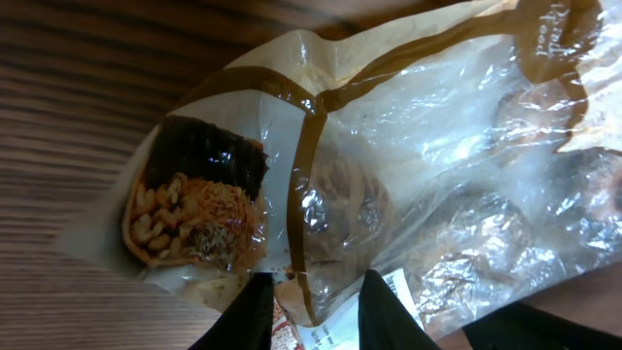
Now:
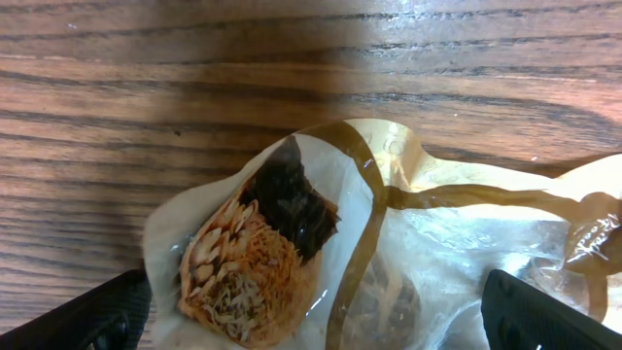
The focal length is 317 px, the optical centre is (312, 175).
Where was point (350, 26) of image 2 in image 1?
out of view
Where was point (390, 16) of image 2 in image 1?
out of view
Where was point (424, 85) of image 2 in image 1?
out of view
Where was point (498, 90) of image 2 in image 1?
out of view
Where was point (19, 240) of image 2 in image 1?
out of view
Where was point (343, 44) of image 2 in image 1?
out of view
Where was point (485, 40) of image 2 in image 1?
out of view
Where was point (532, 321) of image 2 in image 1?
on the gripper
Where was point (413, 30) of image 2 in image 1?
out of view
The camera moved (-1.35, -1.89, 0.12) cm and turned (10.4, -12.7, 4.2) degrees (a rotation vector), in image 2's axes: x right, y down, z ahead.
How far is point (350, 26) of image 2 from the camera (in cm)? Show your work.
Same point in image 1: out of view, so can't triangulate
Depth by eye ~ 7.3 cm
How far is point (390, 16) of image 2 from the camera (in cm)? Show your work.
Same point in image 1: out of view, so can't triangulate
Depth by eye ~ 7.2 cm
